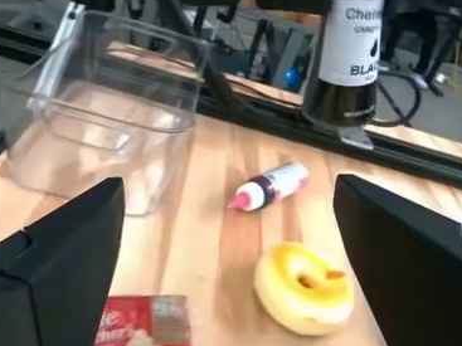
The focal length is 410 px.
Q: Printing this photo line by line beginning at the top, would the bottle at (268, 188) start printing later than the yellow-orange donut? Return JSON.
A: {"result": "no"}
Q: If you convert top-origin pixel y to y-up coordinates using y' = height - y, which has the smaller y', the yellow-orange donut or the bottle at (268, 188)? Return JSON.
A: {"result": "the yellow-orange donut"}
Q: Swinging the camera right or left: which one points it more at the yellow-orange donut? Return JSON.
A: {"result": "right"}
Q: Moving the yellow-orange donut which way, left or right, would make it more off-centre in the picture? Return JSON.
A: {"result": "right"}
